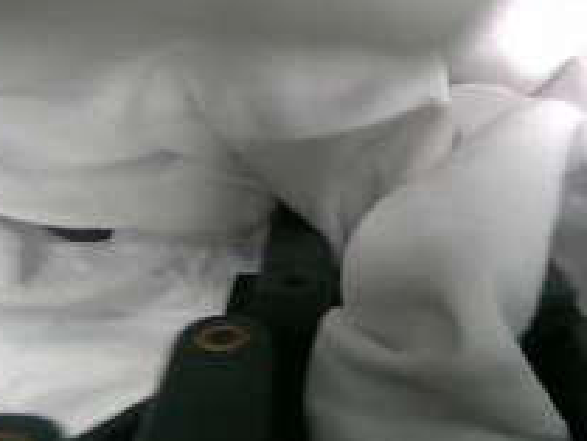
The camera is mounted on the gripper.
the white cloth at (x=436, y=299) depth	2.8 inches
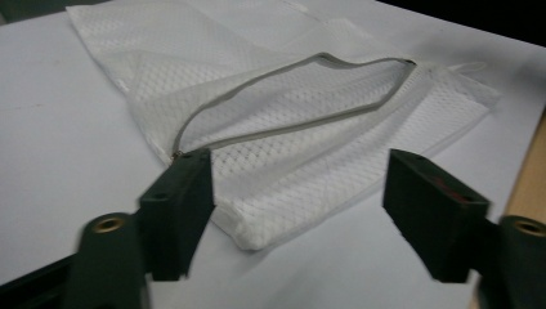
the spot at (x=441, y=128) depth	9.1 inches
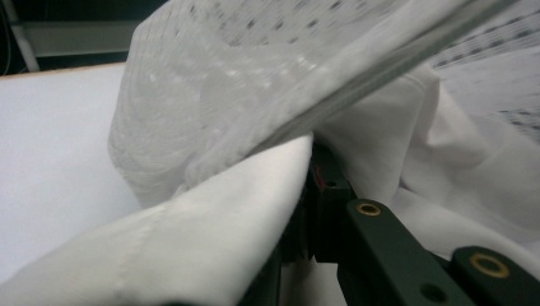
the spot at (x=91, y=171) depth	7.5 inches
